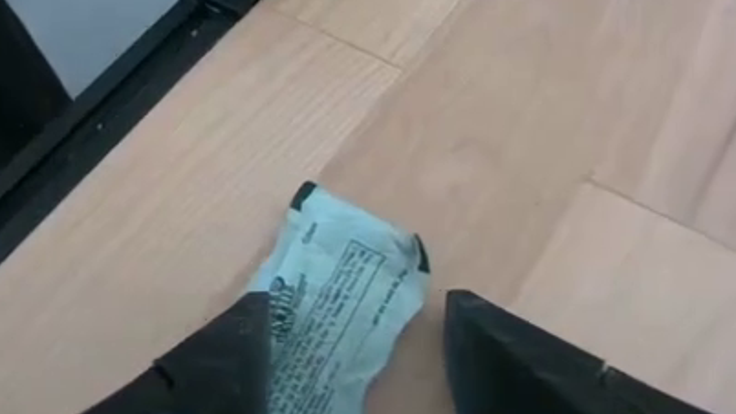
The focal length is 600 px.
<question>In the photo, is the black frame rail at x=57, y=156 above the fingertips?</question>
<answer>yes</answer>
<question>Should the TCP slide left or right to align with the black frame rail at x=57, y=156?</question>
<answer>left</answer>
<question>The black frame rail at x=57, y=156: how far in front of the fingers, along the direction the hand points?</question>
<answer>0.019 m</answer>
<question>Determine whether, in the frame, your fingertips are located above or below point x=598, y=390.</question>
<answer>above</answer>
